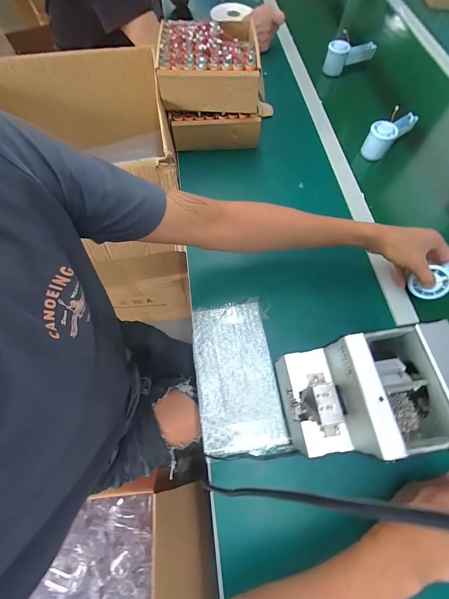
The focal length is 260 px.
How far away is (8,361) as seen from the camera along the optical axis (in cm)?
20.4

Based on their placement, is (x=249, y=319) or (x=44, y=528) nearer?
(x=44, y=528)

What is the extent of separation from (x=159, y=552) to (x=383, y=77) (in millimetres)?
1521

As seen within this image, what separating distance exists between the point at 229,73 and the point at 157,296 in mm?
698

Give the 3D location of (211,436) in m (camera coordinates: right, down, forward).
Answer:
(-0.019, 0.201, 0.375)

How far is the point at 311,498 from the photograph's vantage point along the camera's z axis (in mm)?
360

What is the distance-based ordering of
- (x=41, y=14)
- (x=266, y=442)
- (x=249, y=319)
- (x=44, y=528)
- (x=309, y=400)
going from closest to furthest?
(x=44, y=528)
(x=309, y=400)
(x=266, y=442)
(x=249, y=319)
(x=41, y=14)

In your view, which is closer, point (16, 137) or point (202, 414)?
point (16, 137)

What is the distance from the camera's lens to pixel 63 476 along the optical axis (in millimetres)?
264

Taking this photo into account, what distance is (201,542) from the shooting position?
2.244 ft

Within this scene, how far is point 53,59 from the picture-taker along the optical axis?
22.92 inches

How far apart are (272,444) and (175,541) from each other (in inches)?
22.69

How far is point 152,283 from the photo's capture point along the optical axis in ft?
2.822

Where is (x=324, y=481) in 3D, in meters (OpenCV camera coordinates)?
(0.144, 0.262, 0.369)

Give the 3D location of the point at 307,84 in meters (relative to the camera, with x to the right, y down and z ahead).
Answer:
(0.256, -0.658, 0.784)

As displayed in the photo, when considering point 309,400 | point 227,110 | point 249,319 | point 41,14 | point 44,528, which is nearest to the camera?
point 44,528

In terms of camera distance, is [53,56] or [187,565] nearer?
[53,56]

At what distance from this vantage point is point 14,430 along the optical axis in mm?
202

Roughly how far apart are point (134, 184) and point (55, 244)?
0.103m

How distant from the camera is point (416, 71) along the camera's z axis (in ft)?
2.656

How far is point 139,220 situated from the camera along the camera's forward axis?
0.930ft

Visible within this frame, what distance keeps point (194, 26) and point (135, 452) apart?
0.836 meters

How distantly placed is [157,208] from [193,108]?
1.232 ft
